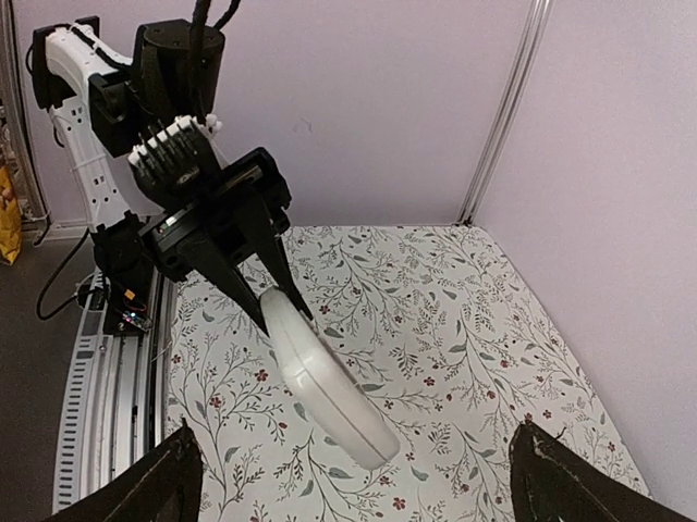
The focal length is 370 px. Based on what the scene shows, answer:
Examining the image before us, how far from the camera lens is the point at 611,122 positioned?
0.51m

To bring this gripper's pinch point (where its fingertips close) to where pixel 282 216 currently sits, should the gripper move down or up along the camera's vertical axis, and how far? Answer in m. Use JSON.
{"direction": "up", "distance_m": 0.081}

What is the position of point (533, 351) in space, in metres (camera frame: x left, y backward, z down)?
(-0.335, -0.610, 0.170)

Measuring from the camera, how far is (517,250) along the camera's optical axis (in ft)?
2.59

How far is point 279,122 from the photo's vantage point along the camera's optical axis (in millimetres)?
669

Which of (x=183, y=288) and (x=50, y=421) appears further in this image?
(x=183, y=288)

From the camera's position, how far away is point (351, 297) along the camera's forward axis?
2.111 feet

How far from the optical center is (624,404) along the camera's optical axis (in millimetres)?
497

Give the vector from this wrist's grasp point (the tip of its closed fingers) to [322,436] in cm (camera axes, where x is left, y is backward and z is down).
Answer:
(3.6, -34.9, 17.7)

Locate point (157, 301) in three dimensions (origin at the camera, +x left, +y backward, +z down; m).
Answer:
(0.316, -0.553, 0.071)

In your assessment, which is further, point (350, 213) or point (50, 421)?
point (350, 213)

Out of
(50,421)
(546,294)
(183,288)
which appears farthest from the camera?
(546,294)

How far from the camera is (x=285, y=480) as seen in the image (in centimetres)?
38.8

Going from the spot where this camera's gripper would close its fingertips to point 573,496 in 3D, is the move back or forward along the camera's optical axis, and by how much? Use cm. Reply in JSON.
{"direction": "back", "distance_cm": 4.0}

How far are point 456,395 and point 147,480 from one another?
526 millimetres

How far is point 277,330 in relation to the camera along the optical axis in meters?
0.16

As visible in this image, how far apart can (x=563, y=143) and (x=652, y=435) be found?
0.57 meters

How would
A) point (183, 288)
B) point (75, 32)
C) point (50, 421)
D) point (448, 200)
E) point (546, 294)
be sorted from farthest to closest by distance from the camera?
1. point (448, 200)
2. point (546, 294)
3. point (183, 288)
4. point (50, 421)
5. point (75, 32)

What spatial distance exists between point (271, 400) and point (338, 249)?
1.145 ft

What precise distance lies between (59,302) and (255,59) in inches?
21.46

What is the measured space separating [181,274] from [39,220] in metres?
0.68

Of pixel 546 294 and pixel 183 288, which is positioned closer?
pixel 183 288

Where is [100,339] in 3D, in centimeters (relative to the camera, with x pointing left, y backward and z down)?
(38.2, -47.3, 12.5)

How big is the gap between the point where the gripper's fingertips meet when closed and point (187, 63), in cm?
22.3

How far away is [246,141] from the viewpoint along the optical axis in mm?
677

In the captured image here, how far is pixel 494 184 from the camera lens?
2.791 ft

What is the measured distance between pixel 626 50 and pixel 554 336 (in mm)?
557
